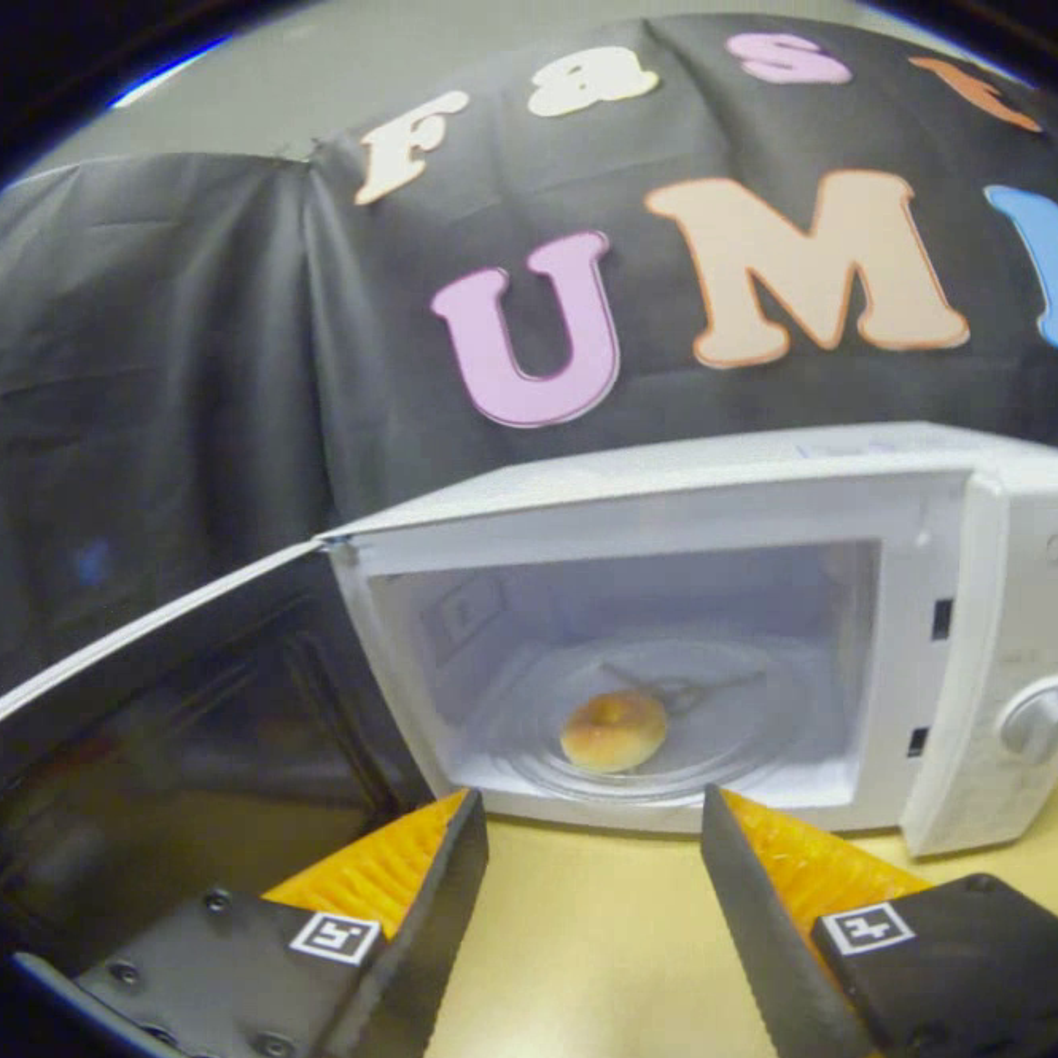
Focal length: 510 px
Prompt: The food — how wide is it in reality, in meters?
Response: 0.073

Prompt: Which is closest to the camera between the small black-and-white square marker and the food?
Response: small black-and-white square marker

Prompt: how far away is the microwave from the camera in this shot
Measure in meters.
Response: 0.214

